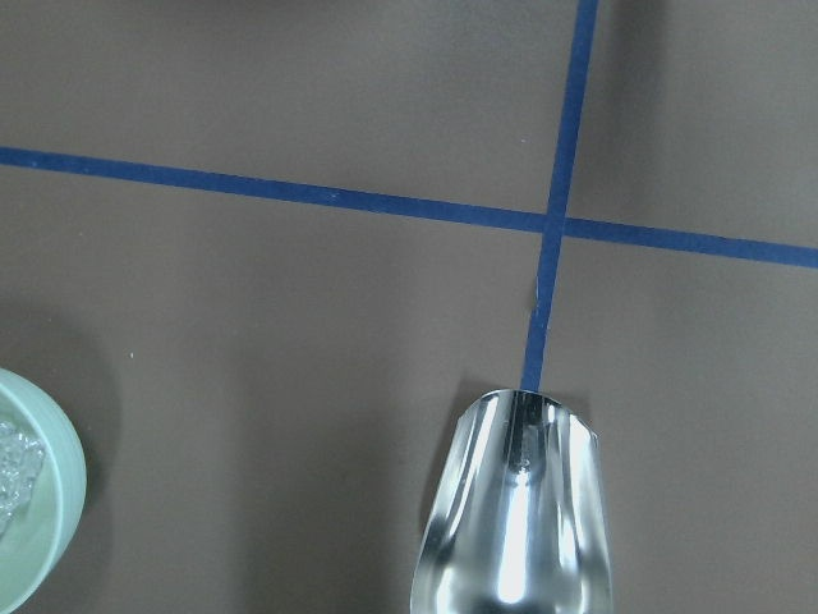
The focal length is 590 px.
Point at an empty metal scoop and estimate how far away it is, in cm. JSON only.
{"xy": [518, 512], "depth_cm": 29.5}
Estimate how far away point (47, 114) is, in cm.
32.9
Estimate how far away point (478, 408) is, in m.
0.312
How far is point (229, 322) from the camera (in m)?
0.329
